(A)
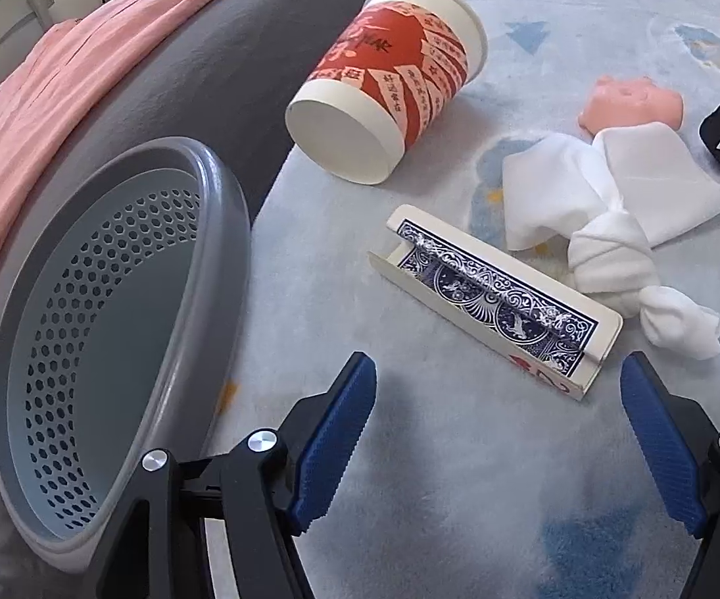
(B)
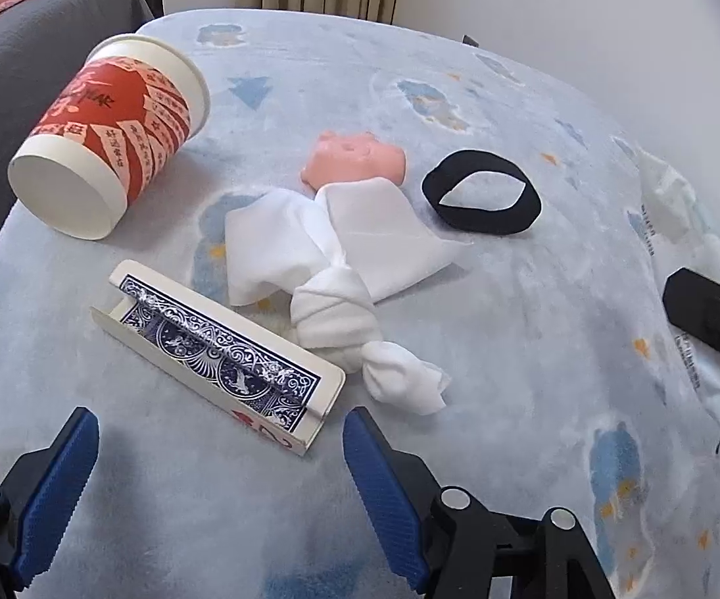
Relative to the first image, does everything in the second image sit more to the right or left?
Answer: left
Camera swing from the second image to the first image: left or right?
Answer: left
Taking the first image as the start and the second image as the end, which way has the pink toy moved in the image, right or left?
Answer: left
